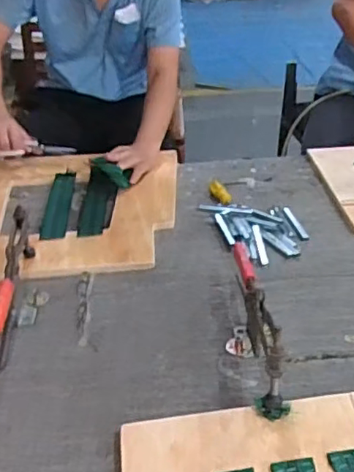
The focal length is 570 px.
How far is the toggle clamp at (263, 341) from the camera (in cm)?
77.9
